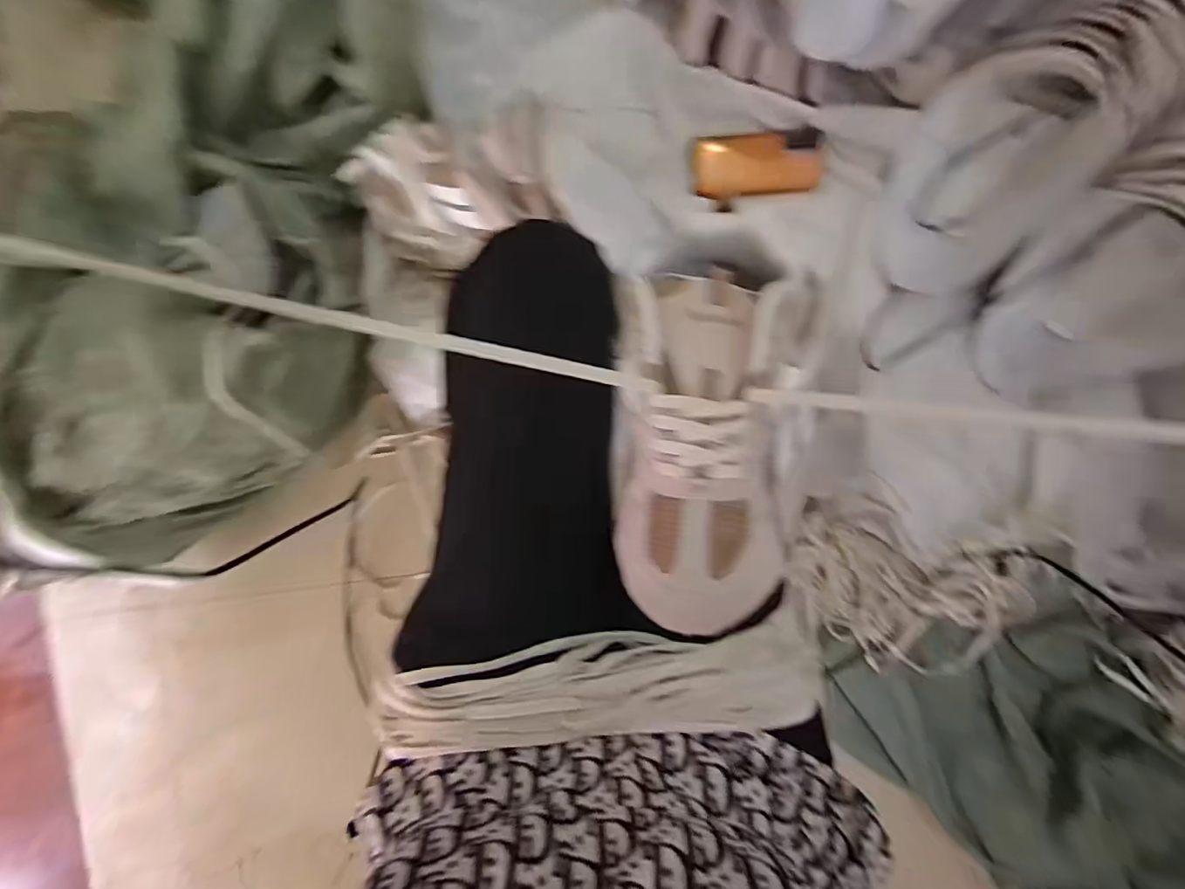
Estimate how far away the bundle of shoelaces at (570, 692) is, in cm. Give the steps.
Endpoints: (375, 727), (819, 662)
Actual span ≈ 30.7 cm
Span in pixels = √((819 − 375)² + (727 − 662)²) = 449 px
Focal length ≈ 540 px
Depth = focal length × actual span / span in pixels = 540 × 30.7 / 449 = 36.9 cm
